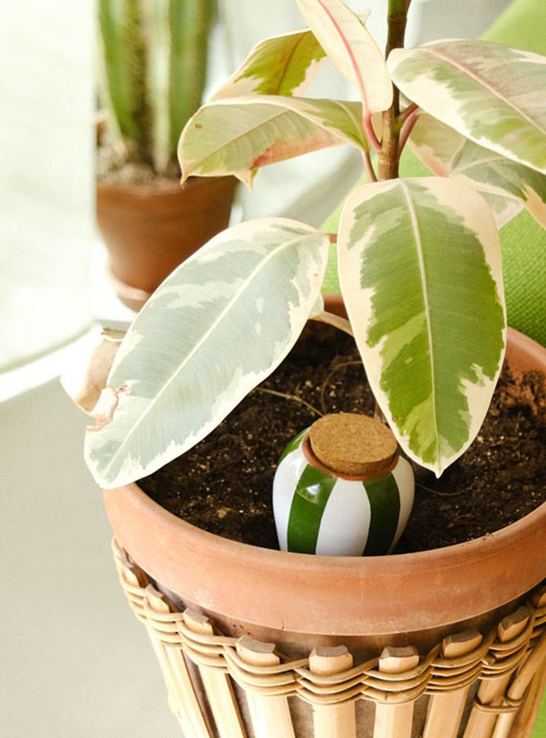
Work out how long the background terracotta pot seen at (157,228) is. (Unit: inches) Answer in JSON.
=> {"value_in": 6.5}
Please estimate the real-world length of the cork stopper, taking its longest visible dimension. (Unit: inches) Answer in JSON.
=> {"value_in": 1.8}
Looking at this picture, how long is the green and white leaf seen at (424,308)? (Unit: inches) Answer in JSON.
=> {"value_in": 5.0}
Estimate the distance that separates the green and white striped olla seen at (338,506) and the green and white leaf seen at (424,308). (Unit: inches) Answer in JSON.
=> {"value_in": 4.9}
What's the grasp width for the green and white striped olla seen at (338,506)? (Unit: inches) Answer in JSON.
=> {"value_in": 2.7}
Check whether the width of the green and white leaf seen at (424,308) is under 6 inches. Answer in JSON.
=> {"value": true}
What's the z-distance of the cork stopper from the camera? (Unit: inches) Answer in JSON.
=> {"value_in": 26.2}
